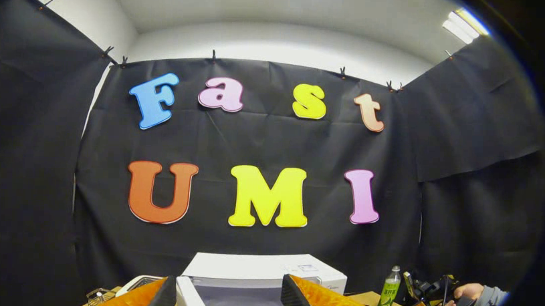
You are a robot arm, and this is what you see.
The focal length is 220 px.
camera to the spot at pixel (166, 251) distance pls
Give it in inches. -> The spot at pixel (166, 251) sits about 27.9 inches away.
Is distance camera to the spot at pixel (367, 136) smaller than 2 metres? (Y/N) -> Y
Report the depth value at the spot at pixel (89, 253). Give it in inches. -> That's 24.0 inches.
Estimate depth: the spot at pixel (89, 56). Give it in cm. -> Approximately 74.3 centimetres.
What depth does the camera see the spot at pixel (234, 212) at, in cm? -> Around 83.8 centimetres.
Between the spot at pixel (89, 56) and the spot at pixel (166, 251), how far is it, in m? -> Roughly 1.254 metres.
